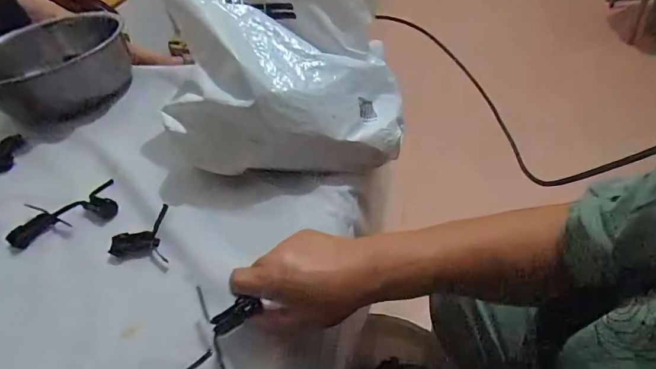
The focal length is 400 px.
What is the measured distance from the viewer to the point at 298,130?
44.4 cm

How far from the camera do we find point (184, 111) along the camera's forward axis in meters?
0.473

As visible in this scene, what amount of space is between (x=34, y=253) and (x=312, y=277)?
1.139 feet

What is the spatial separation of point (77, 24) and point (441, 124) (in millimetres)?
730

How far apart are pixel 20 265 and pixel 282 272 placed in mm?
326

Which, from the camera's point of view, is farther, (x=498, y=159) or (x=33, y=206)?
(x=498, y=159)

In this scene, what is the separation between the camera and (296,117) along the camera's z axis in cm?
44.3

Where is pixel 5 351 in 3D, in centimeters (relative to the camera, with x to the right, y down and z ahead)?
(-28.3, 14.9, 39.4)

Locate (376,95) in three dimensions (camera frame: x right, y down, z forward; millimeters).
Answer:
(64, -114, 507)

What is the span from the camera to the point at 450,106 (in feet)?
2.835

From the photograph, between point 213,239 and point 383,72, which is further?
point 383,72

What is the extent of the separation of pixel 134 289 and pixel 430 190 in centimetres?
80.8

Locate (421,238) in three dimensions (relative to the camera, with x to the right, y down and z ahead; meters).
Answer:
(0.081, 0.046, 0.331)

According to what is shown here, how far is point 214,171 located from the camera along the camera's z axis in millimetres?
488

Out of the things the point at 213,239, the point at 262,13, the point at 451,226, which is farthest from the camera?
the point at 262,13

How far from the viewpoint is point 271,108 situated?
43.8 cm

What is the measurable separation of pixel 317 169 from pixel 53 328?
291 millimetres

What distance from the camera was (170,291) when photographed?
41.0 cm

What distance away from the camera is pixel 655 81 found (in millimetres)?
1230

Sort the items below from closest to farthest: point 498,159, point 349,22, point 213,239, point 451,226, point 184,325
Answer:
point 451,226 → point 184,325 → point 213,239 → point 349,22 → point 498,159

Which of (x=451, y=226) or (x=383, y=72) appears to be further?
(x=383, y=72)

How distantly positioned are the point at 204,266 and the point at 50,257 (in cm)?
18.0

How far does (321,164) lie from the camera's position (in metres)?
0.469
